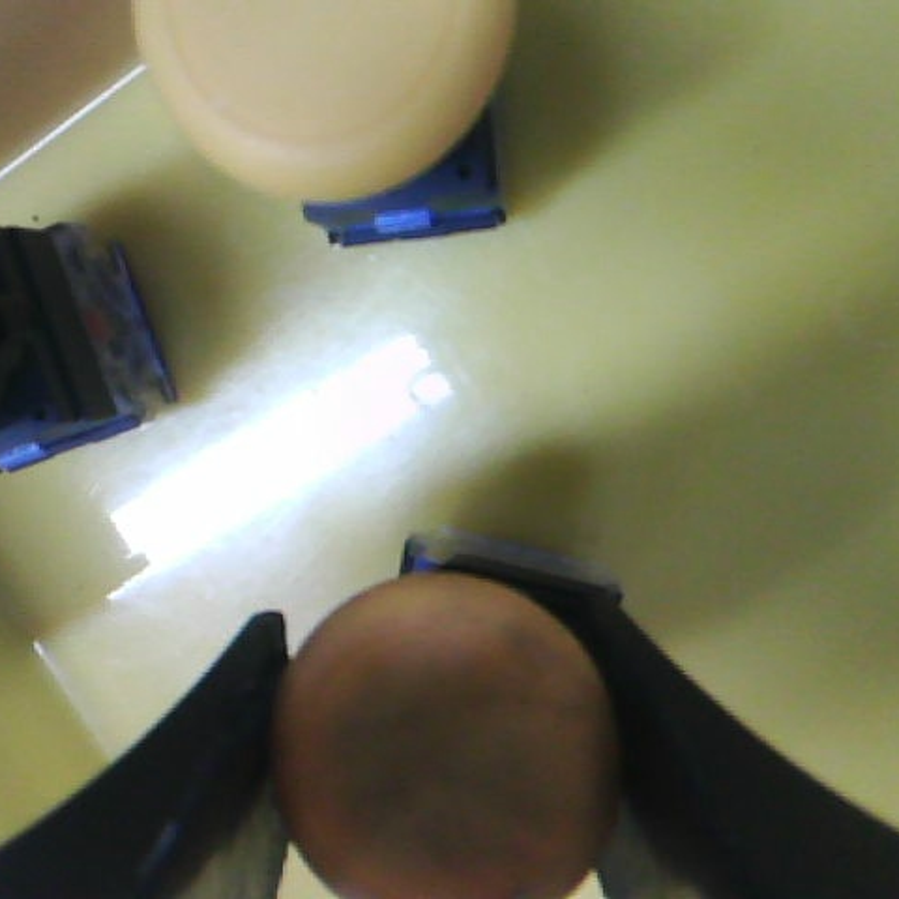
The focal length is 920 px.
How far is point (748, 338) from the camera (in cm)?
16.3
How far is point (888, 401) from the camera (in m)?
0.161
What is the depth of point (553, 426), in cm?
17.0
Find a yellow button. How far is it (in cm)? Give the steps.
Pixel: (311, 98)
Opposite edges: (167, 100), (487, 100)
Apparent span = 487 - 167 = 320 px
True span ≈ 3.4 cm
Depth = focal length · true span / apparent span = 920 · 3.4 / 320 = 9.8 cm
